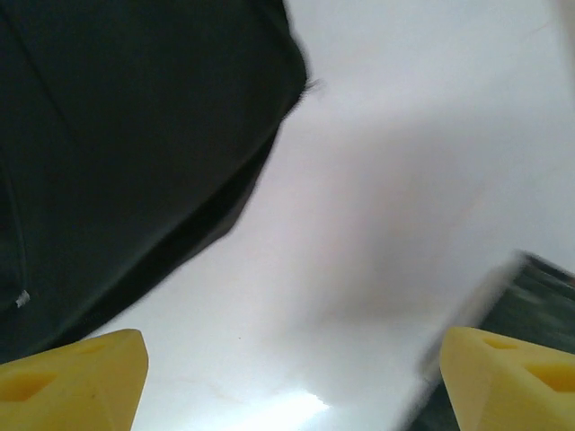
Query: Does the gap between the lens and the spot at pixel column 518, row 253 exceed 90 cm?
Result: no
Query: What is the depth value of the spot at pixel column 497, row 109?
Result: 39.6 cm
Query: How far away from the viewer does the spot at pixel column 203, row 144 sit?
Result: 28.6 cm
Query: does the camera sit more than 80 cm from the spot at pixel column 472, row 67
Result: no
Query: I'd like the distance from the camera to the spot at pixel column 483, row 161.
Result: 38.2 cm
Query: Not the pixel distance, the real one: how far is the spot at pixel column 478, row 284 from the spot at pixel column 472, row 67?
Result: 23.8 cm
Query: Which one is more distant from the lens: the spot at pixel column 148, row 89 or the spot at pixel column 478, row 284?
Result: the spot at pixel column 478, row 284
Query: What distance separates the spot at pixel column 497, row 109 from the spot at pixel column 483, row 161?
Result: 6.7 cm
